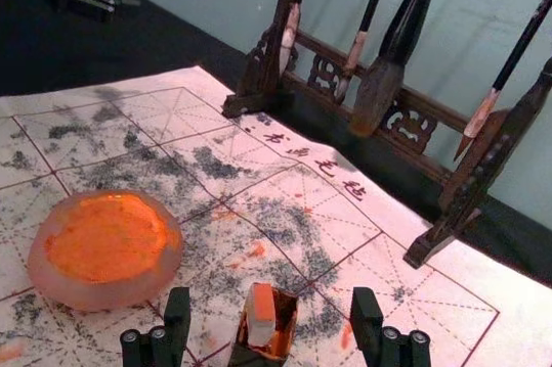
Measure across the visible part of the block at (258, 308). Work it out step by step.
True span ~ 3.0 cm
Edges: (256, 282), (263, 346)
Apparent span = sqrt((263 - 256)**2 + (346 - 282)**2) = 64 px
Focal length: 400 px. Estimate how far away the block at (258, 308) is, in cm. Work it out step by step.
Depth = focal length * true span / apparent span = 400 * 3.0 / 64 = 18.8 cm
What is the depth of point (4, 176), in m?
0.314
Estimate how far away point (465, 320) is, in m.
0.279
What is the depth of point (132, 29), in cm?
63.3
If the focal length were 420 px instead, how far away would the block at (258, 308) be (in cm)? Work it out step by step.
Depth = focal length * true span / apparent span = 420 * 3.0 / 64 = 19.7 cm
